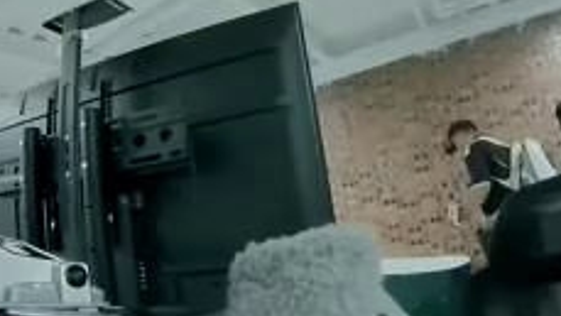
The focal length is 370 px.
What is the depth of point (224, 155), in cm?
81.7
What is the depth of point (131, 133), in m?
0.785
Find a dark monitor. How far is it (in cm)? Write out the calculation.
Location: (209, 140)
Edges: (85, 188), (319, 147)
Span in pixels = sqrt((319 - 85)^2 + (188 - 147)^2) = 238 px
Real span ≈ 52.1 cm
Depth = focal length * real span / span in pixels = 370 * 52.1 / 238 = 81.0 cm
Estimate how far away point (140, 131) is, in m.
0.779
